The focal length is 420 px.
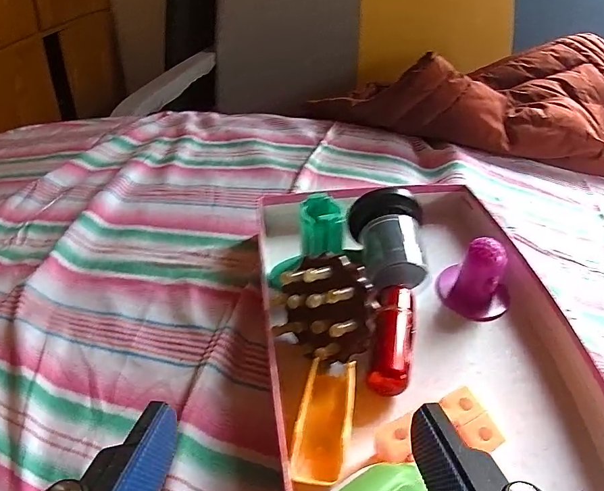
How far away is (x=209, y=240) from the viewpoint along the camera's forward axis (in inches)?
13.87

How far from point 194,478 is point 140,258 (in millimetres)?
205

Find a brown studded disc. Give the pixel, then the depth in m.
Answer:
(323,308), 0.228 m

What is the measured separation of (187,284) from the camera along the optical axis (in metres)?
0.308

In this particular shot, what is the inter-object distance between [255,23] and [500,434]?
1066mm

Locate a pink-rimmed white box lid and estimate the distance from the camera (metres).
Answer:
[553, 366], 0.233 metres

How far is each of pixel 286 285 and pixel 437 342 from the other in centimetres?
10.5

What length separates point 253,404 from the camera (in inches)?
8.87

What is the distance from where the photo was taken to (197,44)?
3.547 ft

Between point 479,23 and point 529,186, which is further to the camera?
point 479,23

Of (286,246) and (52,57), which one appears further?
(52,57)

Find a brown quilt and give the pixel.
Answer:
[533, 102]

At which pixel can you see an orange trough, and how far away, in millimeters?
[323,427], 193 millimeters

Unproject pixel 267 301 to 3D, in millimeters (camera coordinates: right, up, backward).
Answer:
(-21, -34, -249)

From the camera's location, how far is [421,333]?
261 mm

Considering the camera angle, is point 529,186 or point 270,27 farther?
point 270,27

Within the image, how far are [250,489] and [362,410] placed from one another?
0.250 feet

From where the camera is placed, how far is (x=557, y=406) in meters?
0.209

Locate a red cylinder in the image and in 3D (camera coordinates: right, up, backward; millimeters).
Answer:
(394, 349), at (52, -58, -224)

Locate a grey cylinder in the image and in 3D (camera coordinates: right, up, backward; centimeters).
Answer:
(391, 238), at (6.0, 0.6, -27.4)

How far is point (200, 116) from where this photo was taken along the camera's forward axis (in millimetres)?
581

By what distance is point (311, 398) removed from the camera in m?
0.205

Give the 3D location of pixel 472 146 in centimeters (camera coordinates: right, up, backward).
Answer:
(21.1, 12.8, -47.9)
